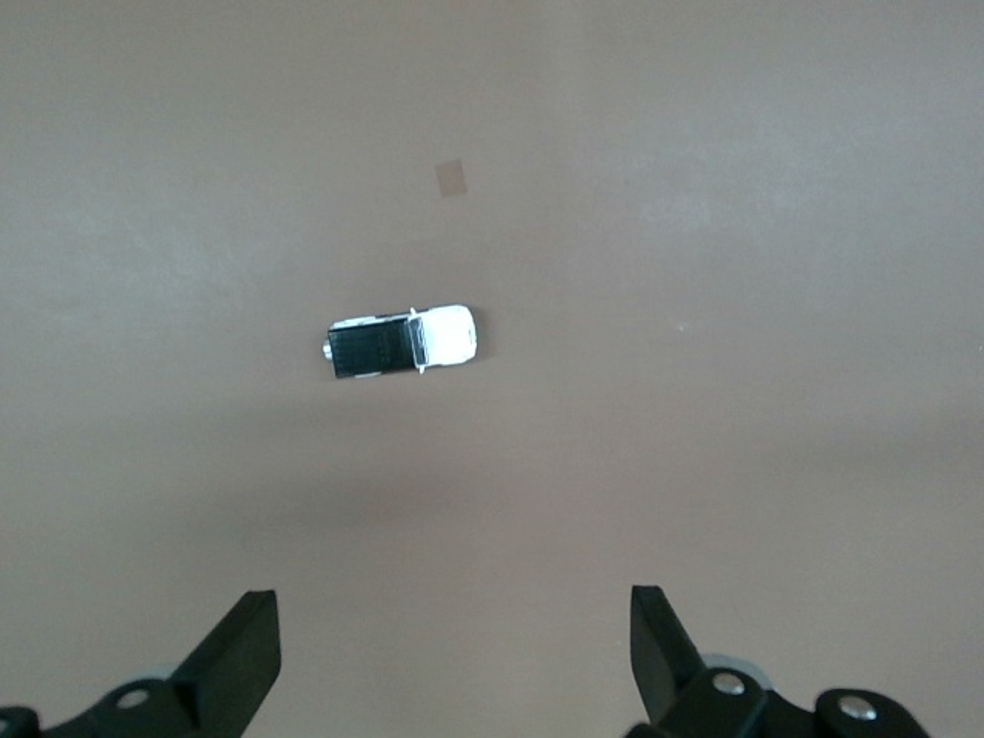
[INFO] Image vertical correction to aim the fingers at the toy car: up
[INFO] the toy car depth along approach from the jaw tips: 14 inches
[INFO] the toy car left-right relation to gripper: left
